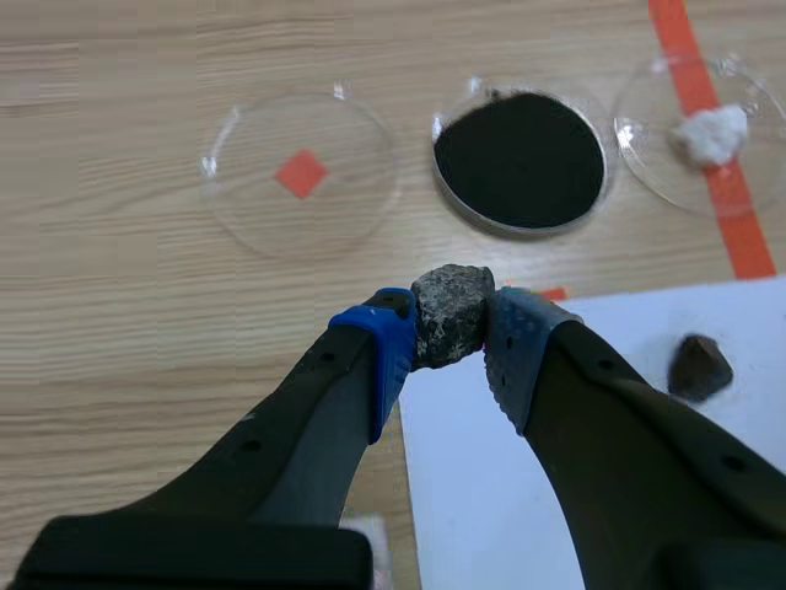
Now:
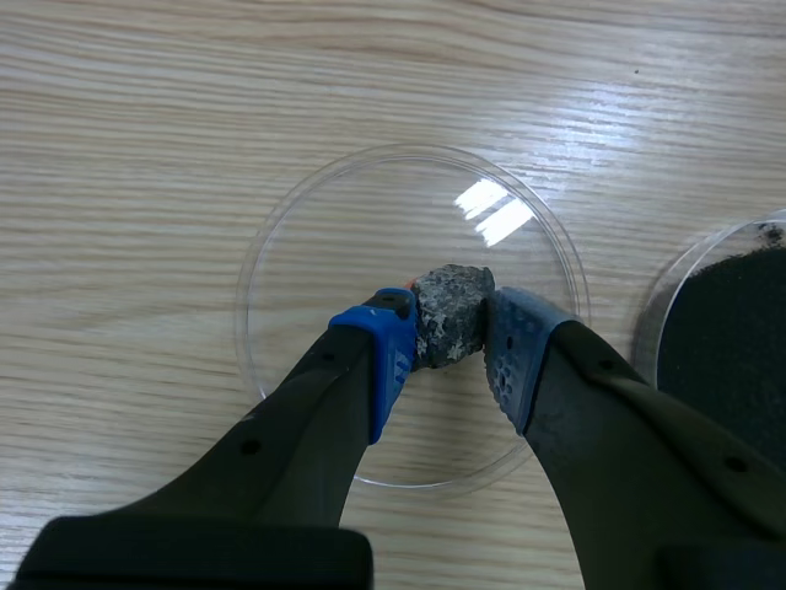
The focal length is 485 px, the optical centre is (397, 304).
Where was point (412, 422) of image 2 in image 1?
[308, 217]
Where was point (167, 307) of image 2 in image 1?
[157, 189]
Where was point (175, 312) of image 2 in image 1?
[161, 190]
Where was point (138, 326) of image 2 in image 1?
[141, 202]
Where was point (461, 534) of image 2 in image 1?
[349, 272]
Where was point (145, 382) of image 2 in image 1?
[148, 230]
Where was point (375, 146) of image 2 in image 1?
[262, 88]
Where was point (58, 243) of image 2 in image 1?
[89, 169]
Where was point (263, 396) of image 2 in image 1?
[219, 220]
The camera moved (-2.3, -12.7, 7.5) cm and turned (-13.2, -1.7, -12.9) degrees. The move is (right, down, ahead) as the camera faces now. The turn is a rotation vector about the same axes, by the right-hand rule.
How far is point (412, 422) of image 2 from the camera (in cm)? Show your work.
Match in image 1: (308, 217)
Lens distortion: small
With the camera's turn undone = (308, 217) rotated by (13.2, 1.7, 12.9) degrees = (353, 78)
Shift in y = 78 - 422 = -344 px
Pixels from centre = 78 - 304 = -226 px
Depth = (focal length × move down - pixels from centre × move ahead) / shift = (485 × (-12.7) - (-226) × 7.5) / (-344) = (-6159.5 - (-1695)) / (-344) = -4464.5 / (-344) = 13.0 cm
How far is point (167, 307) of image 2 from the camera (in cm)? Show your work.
Match in image 1: (157, 189)
Lens distortion: small
With the camera's turn undone = (157, 189) rotated by (13.2, 1.7, 12.9) degrees = (199, 9)
Shift in y = 9 - 307 = -298 px
Pixels from centre = 9 - 304 = -295 px
Depth = (focal length × move down - pixels from centre × move ahead) / shift = (485 × (-12.7) - (-295) × 7.5) / (-298) = (-6159.5 - (-2212.5)) / (-298) = -3947 / (-298) = 13.2 cm
